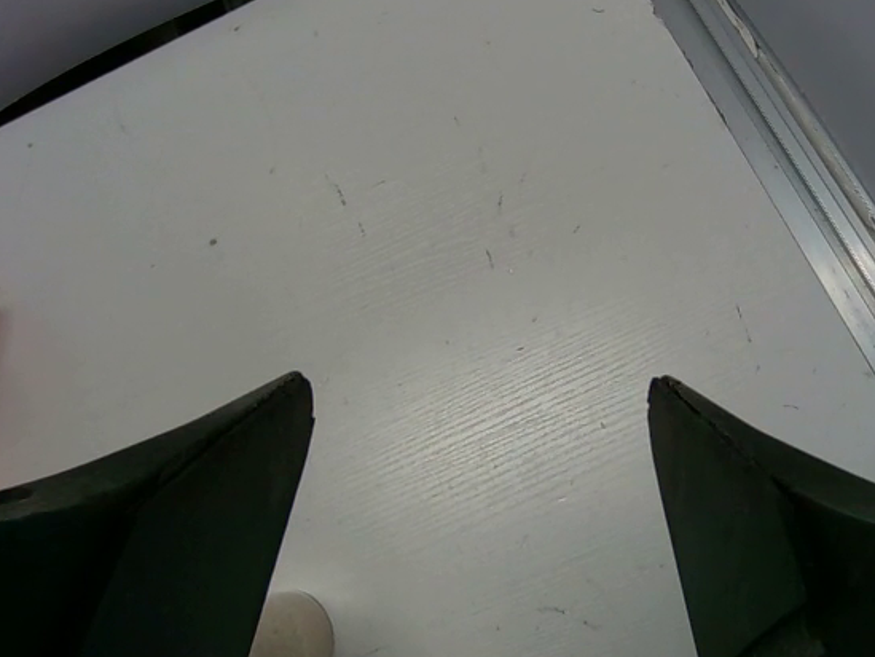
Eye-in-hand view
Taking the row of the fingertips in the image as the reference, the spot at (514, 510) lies below it.
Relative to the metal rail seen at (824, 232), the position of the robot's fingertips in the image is lower.
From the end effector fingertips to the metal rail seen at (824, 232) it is 14 inches.
